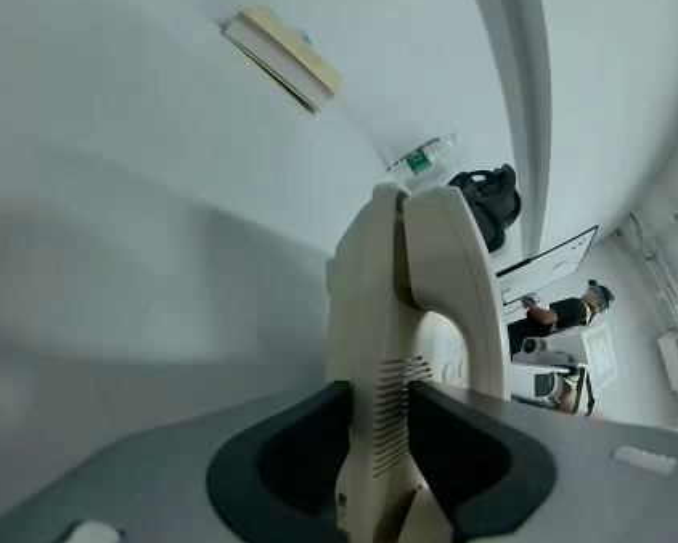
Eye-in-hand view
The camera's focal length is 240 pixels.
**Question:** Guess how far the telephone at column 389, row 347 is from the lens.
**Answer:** around 98 millimeters

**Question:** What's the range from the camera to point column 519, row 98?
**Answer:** around 784 millimeters

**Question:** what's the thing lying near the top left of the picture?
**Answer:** a book

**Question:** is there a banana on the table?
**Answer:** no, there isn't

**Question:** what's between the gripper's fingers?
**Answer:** a cream-colored telephone

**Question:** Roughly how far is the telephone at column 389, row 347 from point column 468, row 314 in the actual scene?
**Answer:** around 37 millimeters

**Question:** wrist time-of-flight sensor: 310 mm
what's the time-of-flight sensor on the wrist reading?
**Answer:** it's reading 310 mm.

